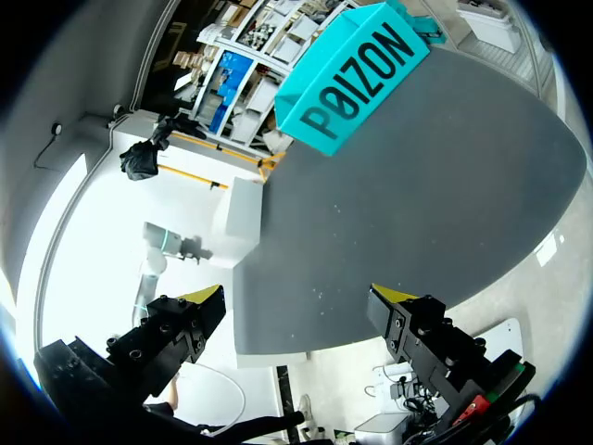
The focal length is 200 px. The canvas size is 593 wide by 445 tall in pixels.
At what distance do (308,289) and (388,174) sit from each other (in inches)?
11.58

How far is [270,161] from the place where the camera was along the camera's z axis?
2.410 meters

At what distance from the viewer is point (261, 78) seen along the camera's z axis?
1.769 meters

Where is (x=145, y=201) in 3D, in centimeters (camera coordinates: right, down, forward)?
(-158.4, -19.1, 159.3)

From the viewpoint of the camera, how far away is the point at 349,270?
1.109 ft

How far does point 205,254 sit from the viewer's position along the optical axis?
790 millimetres

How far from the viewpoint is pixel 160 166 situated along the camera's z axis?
4.679ft

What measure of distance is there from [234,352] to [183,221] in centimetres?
134.6

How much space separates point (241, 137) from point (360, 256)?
2518mm

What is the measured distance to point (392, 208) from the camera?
0.962 feet

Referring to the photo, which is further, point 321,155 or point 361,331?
point 321,155

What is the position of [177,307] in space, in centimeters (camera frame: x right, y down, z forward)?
(-5.4, 4.0, 7.0)

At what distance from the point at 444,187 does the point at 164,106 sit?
11.596ft

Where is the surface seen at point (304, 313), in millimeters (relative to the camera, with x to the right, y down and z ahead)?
(16, 212, 406)

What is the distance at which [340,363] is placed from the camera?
3.466 feet

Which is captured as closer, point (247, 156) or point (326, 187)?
point (326, 187)

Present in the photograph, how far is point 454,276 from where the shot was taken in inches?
7.07

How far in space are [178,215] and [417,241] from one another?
2068 mm

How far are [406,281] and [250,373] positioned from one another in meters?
1.794

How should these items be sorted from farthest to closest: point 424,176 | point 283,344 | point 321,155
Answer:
point 321,155, point 283,344, point 424,176

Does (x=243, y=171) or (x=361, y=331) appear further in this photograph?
(x=243, y=171)

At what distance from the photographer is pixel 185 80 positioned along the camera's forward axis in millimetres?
3238

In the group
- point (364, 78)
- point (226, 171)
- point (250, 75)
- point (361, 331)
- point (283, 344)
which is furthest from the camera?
point (226, 171)
